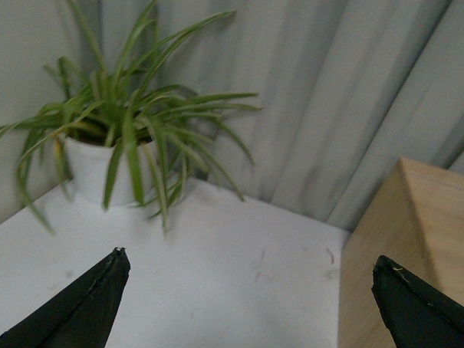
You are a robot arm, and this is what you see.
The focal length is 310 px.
<question>Which side of the potted plant seen at (113, 110) are the gripper jaws on in the image, right or left?</question>
<answer>right</answer>
<question>What direction should the gripper shift laterally to get farther from the white pot seen at (88, 159)?</question>
<answer>right</answer>
